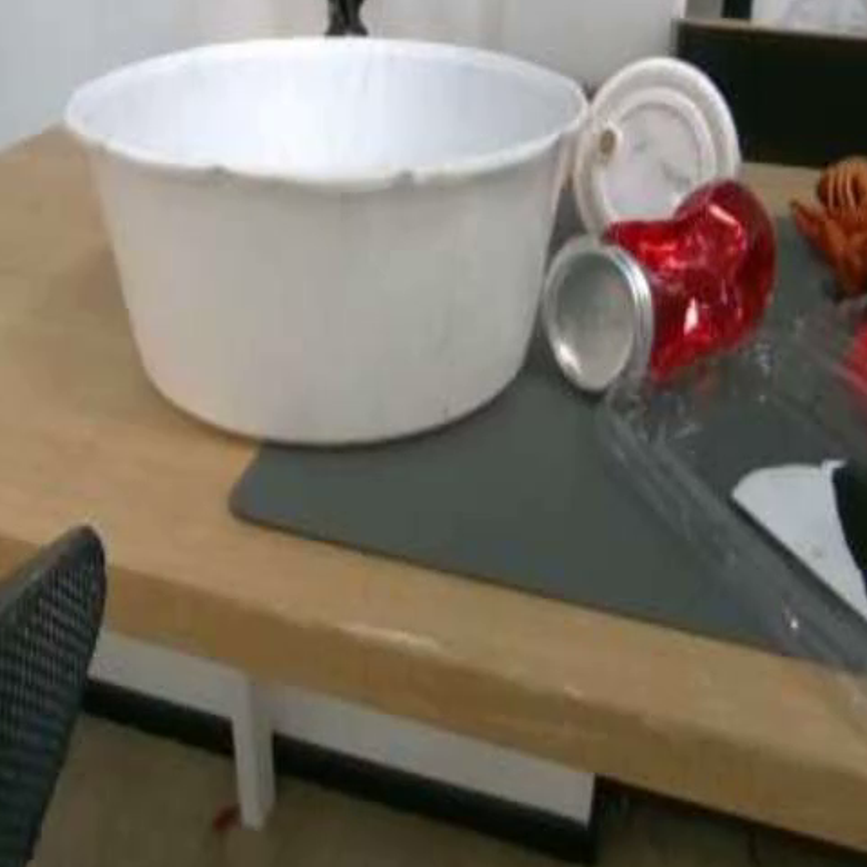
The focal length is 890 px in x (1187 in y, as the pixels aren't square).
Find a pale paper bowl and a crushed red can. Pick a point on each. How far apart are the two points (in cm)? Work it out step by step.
Pale paper bowl: pixel (336, 231), depth ≈ 30.6 cm
Crushed red can: pixel (672, 285), depth ≈ 39.1 cm
Gap in the image plane ≈ 14.2 cm
Depth gap = 39.1 − 30.6 = 8.5 cm
Total distance = √(gap in the image plane² + depth gap²) = √(14.2² + 8.5²) = 16.5 cm
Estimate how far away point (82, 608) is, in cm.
10.9
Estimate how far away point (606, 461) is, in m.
0.353
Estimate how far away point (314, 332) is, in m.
0.329
